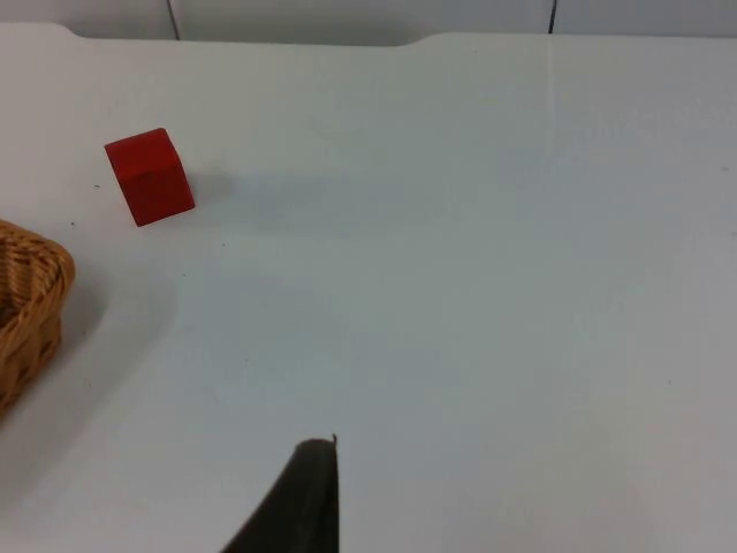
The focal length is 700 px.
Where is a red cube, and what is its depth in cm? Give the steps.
Position in the image: (147, 176)
Edges: (135, 135), (165, 217)
Size in pixels = √((165 − 135)² + (217 − 135)²) = 87 px
Real size ≈ 6.7 cm
Depth = focal length × real size / size in pixels = 700 × 6.7 / 87 = 53.9 cm
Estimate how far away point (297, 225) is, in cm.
55.5
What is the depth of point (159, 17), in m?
0.76
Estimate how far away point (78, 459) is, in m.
0.43
